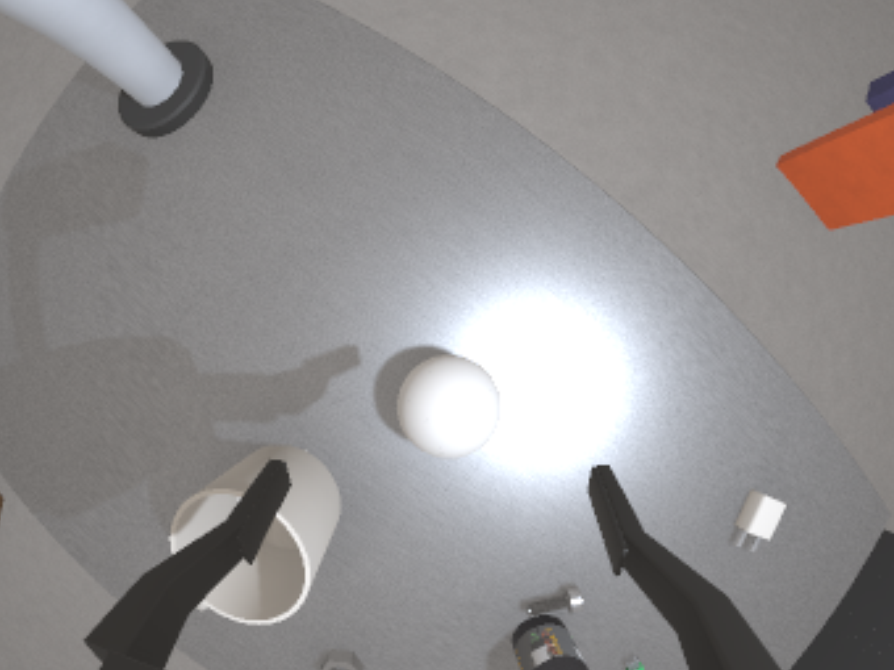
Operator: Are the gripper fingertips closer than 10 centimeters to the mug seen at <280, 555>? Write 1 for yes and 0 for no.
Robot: 0
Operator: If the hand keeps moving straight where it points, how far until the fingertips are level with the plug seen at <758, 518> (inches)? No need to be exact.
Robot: 6
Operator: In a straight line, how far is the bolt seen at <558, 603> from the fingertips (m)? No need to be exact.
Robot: 0.27
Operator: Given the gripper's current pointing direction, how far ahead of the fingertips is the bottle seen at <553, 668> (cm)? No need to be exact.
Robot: 6
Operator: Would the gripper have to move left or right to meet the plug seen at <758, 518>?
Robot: right
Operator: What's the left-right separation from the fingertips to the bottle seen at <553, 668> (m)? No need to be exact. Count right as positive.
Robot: 0.07
